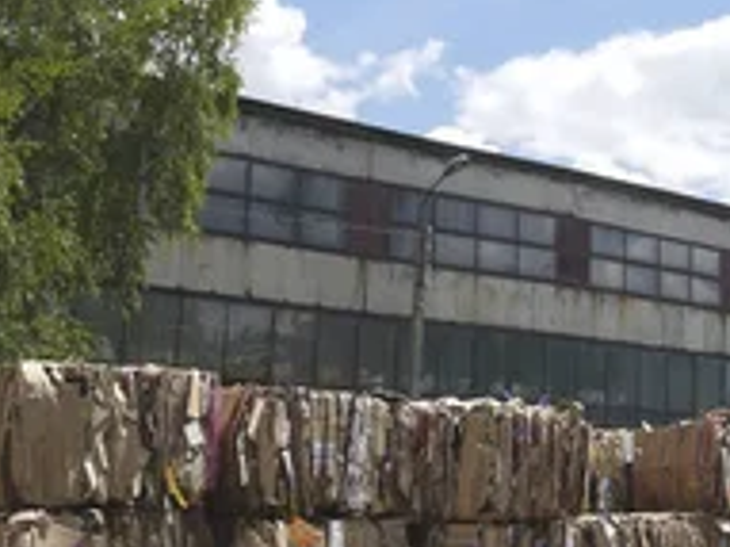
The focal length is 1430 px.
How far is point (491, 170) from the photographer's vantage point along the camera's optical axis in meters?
32.2

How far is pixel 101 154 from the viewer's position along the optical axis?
78.0 ft

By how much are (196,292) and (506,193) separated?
8059 millimetres

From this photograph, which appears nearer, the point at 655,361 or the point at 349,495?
the point at 349,495

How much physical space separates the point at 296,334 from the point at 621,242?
9301 millimetres

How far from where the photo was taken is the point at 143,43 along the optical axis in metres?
24.0

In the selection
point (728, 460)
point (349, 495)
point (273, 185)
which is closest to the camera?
point (349, 495)

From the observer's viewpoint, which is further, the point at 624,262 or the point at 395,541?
the point at 624,262

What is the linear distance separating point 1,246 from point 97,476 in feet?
37.8

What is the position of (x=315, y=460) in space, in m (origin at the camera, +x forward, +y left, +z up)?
(9.90, 0.33, -1.29)

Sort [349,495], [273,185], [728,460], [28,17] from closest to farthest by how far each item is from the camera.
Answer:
[349,495], [728,460], [28,17], [273,185]

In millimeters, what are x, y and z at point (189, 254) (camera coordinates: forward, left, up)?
(27904, 3301, 355)

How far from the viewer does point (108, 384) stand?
29.9 ft

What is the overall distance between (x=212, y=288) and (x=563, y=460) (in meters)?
17.5

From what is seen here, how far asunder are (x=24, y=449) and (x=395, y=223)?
21.9 metres

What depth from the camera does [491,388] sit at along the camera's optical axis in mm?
30917

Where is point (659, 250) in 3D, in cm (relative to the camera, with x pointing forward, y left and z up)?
(3492, -734, 57)

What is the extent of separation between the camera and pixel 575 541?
37.4 ft

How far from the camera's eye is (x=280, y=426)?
979 cm

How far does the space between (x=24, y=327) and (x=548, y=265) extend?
48.9 ft

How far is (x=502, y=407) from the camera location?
36.3 feet

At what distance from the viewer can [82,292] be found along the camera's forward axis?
2356 centimetres

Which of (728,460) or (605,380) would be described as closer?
(728,460)
